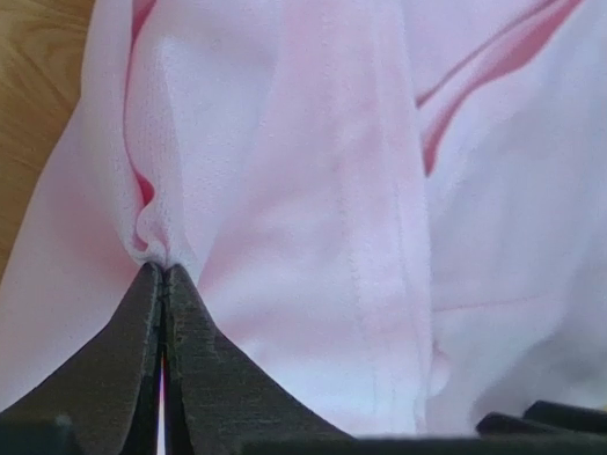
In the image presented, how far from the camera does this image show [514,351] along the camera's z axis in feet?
1.112

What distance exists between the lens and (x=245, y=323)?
258 millimetres

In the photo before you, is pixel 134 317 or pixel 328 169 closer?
pixel 134 317

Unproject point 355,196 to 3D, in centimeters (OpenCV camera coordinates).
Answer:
(1.6, -1.1, 26.8)

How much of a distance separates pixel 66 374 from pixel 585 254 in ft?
0.951

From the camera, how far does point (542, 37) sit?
29.4 cm

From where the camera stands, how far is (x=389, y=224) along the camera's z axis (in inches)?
10.90

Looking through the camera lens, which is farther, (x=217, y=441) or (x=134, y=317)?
(x=134, y=317)

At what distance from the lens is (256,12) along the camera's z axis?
0.226 metres

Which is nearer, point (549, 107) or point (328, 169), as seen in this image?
point (328, 169)

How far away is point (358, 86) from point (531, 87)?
0.079m

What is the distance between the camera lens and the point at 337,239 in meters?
0.269

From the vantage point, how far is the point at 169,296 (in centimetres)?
12.5

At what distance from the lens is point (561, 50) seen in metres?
0.300

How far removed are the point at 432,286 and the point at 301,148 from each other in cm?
8.9

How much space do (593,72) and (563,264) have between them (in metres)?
0.080

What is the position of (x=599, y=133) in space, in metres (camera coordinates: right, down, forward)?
(0.115, -0.038, 0.323)
